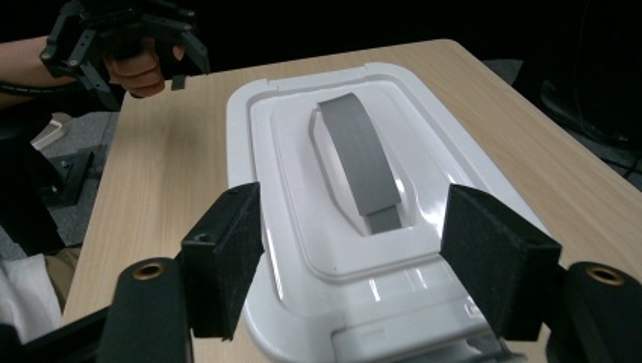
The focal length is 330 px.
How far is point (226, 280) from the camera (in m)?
0.072
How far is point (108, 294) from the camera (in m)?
0.301
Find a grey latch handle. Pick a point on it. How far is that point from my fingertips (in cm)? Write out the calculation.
Where the fingertips would meet: pixel (347, 200), depth ≈ 11.2 cm
Grey latch handle: pixel (345, 118), depth ≈ 18.9 cm
Forward = object depth − fingertip depth = 18.9 − 11.2 = 7.7 cm
Right of the fingertips ≈ 0.6 cm
Down from the fingertips ≈ -4.3 cm
Straight-line distance = √(forward² + right² + down²) = √(7.7² + 0.6² + (-4.3)²) = 8.8 cm
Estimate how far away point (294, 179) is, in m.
0.210
